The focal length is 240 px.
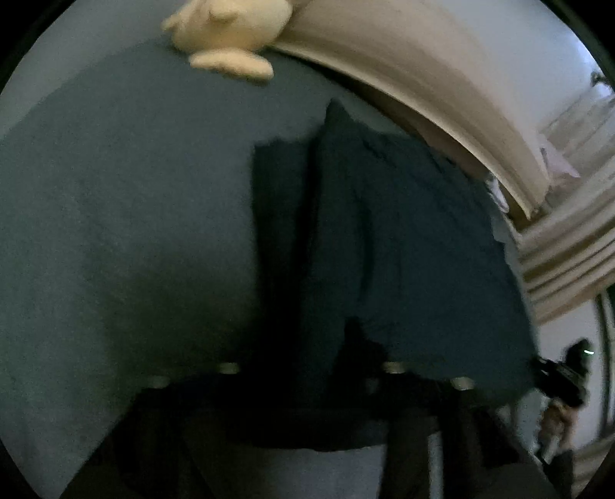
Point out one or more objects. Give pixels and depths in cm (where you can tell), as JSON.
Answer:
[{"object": "beige headboard", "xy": [423, 88], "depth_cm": 38.4}, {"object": "cream plush toy", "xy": [227, 35]}, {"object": "dark navy garment", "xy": [403, 250]}, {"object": "grey-blue bedsheet", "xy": [115, 230], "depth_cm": 12.1}]

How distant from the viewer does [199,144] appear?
0.593 ft

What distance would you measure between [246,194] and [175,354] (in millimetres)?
131

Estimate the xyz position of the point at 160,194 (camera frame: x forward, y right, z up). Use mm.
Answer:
(146, -108, 49)

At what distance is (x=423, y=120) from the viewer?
0.47 metres

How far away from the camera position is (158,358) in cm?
10.9

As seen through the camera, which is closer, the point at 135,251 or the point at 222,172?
the point at 135,251

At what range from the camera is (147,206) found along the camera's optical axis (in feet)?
0.45

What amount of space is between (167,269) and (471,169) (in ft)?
2.59

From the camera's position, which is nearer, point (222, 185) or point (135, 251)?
point (135, 251)

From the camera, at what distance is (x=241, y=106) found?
0.765 feet

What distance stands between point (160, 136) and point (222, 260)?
0.455ft

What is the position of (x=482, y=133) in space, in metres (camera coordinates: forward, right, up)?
(0.420, 0.455, 0.333)

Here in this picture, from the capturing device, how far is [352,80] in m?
0.43

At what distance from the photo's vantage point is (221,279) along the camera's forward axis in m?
0.15

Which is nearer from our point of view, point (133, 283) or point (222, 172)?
point (133, 283)

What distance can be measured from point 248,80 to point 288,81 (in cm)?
9.3

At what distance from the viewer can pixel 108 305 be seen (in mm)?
104
